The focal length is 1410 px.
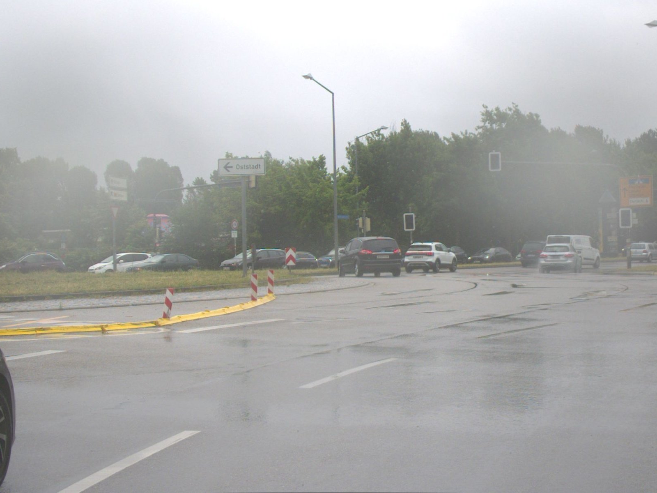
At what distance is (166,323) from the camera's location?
2103cm

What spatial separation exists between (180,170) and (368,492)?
29.1 m

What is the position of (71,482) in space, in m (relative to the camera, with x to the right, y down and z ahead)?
(-1.55, 1.41, 8.49)

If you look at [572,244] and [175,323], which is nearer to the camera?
[175,323]

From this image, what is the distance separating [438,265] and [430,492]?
63.8 meters

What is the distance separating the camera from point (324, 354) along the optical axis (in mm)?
26479

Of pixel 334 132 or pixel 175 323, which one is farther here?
pixel 334 132

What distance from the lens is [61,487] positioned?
8370 mm

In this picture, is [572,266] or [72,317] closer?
[72,317]

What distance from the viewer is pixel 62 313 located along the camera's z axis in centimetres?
2455

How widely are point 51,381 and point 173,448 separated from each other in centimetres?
462

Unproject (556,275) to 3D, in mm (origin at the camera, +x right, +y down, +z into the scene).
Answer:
(10767, 1342, 66511)

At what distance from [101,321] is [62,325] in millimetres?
626

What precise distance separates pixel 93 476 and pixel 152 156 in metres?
28.5

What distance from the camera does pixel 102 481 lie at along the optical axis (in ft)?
27.6

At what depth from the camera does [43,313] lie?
24.3m

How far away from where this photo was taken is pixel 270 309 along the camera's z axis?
86.7 ft

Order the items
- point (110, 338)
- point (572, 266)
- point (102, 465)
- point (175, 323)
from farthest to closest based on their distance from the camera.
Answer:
point (572, 266)
point (175, 323)
point (110, 338)
point (102, 465)

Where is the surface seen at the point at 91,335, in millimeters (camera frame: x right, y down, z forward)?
(-3364, 1245, 19963)

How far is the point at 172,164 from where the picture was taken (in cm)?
3682

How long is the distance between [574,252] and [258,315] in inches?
1748

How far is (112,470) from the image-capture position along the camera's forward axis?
9.06m

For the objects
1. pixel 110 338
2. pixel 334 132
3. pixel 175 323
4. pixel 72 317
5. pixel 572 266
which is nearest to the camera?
pixel 110 338
